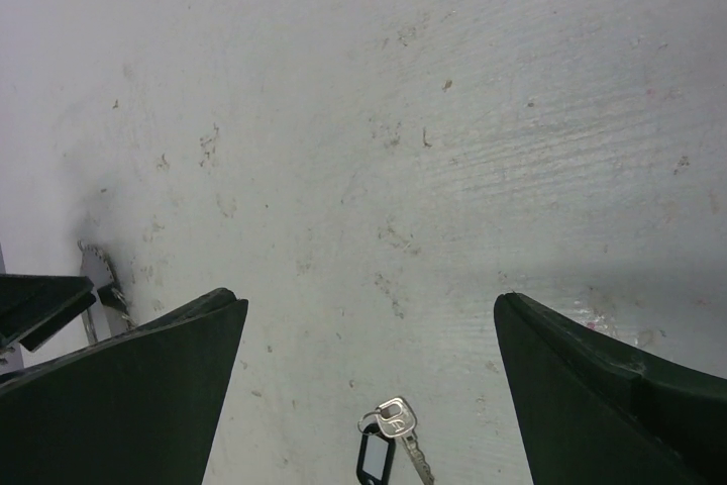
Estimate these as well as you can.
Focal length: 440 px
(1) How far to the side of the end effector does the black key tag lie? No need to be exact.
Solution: Centering the tool tip on the black key tag calls for a sideways translation of 4 mm to the right.
